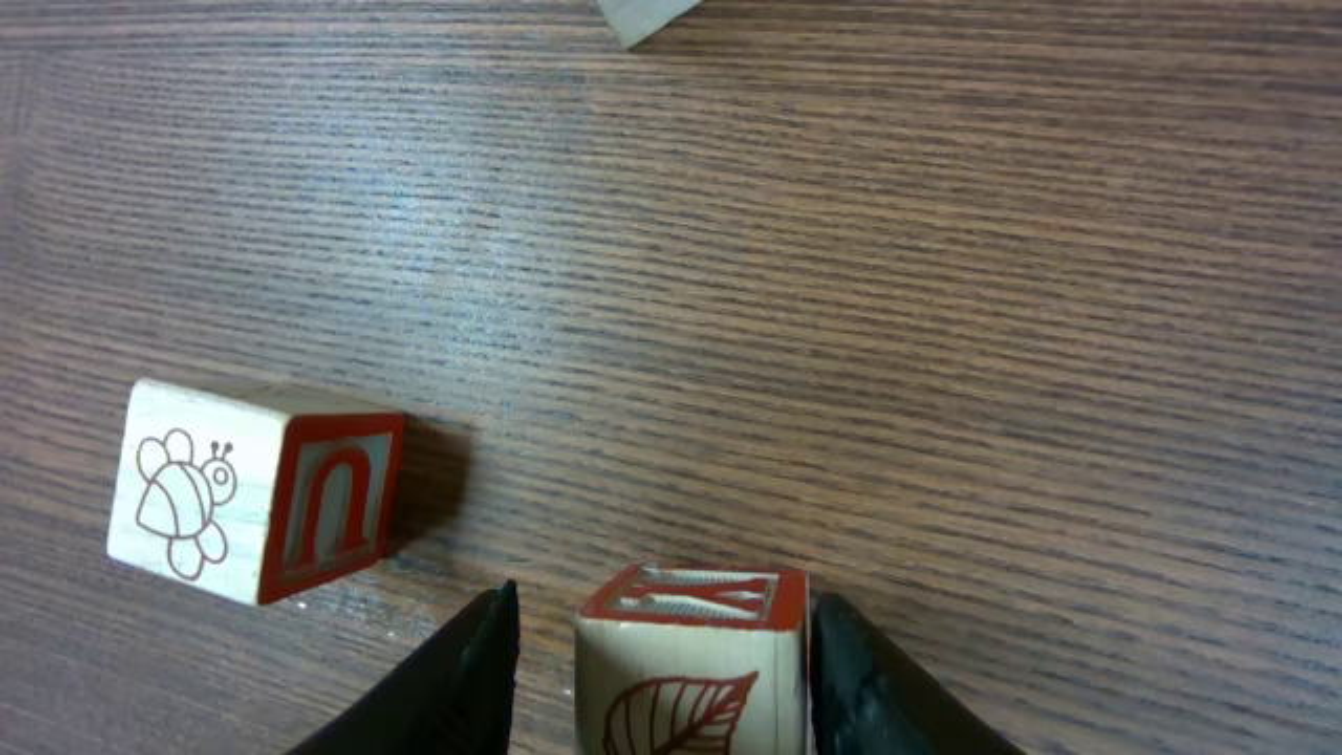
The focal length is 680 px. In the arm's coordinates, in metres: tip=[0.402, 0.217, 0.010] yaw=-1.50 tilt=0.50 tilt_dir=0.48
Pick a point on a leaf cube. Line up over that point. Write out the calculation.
Leaf cube: pixel (693, 661)
Where the gripper would land: (662, 625)
Gap right in the image: about 0.007 m
Gap up in the image: about 0.001 m
Image right, in the arm's axes = (cos(yaw), sin(yaw)) = (cos(-1.50), sin(-1.50)) = (0.071, -0.997)
Image up, in the arm's axes = (-sin(yaw), cos(yaw)) = (0.997, 0.071)
Move = gap right * image right + gap up * image up = 0.007 * (0.071, -0.997) + 0.001 * (0.997, 0.071) = (0.001, -0.007) m
New position = tip + move = (0.402, 0.217) + (0.001, -0.007) = (0.403, 0.210) m
Distance to move = sqrt(0.001^2 + (-0.007)^2) = 0.007 m
Lined up to begin with (within 0.02 m)? 0.007 < 0.02, so yes
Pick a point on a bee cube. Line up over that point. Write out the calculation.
Bee cube: pixel (258, 521)
Where the gripper would land: (662, 625)
Gap right in the image: about -0.059 m
Gap up in the image: about 0.013 m
Image right, in the arm's axes = (cos(yaw), sin(yaw)) = (cos(-1.50), sin(-1.50)) = (0.071, -0.997)
Image up, in the arm's axes = (-sin(yaw), cos(yaw)) = (0.997, 0.071)
Move = gap right * image right + gap up * image up = -0.059 * (0.071, -0.997) + 0.013 * (0.997, 0.071) = (0.009, 0.060) m
New position = tip + move = (0.402, 0.217) + (0.009, 0.060) = (0.411, 0.277) m
Distance to move = sqrt(0.009^2 + 0.060^2) = 0.061 m
Lined up to begin with (within 0.02 m)? 0.061 >= 0.02, so no
